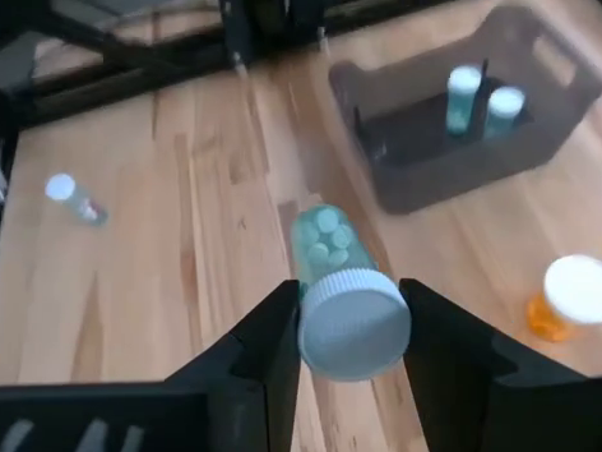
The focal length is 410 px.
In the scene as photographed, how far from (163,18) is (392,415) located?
590mm

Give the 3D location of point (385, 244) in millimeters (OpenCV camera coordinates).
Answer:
(76, 16, 364)

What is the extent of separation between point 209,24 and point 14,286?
1.261 ft

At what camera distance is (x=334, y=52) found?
1.623 ft

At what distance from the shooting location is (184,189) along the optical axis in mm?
441

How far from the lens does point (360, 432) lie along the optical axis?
29.8 cm

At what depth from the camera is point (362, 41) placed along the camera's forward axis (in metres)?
0.49

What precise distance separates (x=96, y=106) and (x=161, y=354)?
0.34m

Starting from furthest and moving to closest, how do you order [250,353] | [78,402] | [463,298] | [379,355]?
[463,298], [379,355], [250,353], [78,402]

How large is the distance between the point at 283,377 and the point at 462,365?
0.102ft

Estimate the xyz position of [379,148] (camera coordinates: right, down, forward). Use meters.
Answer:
(0.079, -0.078, 0.412)

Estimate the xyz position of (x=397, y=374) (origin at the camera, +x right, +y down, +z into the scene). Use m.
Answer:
(0.074, 0.113, 0.311)

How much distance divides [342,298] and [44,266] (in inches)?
17.18

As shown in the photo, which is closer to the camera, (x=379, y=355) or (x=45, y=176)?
(x=379, y=355)

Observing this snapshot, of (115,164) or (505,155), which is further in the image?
(115,164)

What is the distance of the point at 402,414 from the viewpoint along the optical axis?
0.30 m

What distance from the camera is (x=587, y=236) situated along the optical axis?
0.33m

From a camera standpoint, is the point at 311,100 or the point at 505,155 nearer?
the point at 505,155

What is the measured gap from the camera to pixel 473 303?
32.4 cm

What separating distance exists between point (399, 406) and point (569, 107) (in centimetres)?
26.1

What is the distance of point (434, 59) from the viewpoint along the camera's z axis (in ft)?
1.29

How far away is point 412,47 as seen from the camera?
0.47 m

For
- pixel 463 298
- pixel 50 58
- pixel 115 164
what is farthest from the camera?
pixel 50 58
